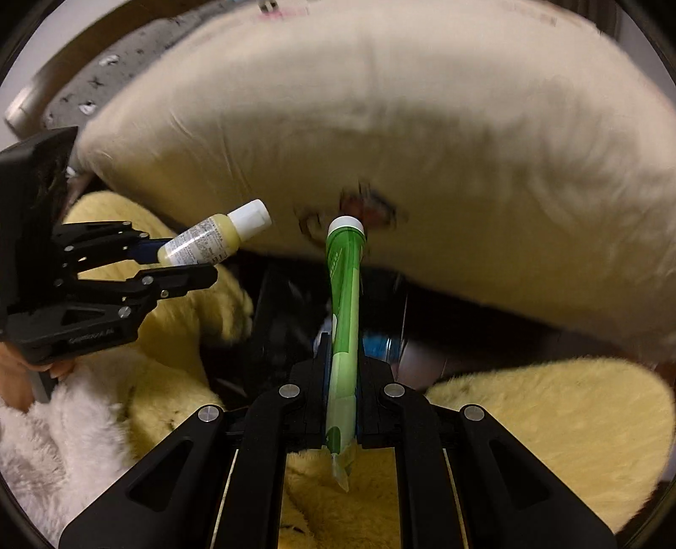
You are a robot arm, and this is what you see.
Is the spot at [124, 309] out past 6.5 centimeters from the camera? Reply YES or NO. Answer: YES
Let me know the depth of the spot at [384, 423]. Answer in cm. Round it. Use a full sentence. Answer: The spot at [384, 423] appears at a camera distance of 7 centimeters.
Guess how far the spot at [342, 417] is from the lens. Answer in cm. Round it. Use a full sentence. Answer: The z-distance from the camera to the spot at [342, 417] is 7 centimeters.
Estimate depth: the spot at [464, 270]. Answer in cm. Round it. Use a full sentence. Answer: The camera is separated from the spot at [464, 270] by 22 centimeters.
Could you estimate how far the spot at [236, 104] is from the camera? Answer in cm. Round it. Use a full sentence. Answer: Looking through the camera, the spot at [236, 104] is about 15 centimeters away.
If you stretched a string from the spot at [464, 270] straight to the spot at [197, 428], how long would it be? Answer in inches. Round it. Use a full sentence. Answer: distance from the spot at [464, 270] to the spot at [197, 428] is roughly 9 inches
